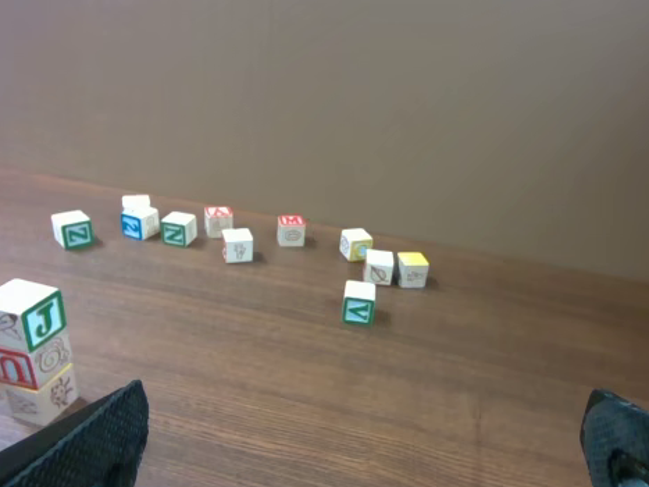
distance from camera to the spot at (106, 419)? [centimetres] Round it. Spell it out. eight centimetres
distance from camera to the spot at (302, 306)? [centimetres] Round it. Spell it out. forty-six centimetres
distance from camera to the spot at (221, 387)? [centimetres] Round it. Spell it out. thirty-five centimetres
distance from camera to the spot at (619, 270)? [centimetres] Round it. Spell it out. fifty-nine centimetres
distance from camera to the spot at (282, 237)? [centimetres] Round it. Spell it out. fifty-eight centimetres
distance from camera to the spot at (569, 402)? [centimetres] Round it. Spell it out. thirty-six centimetres
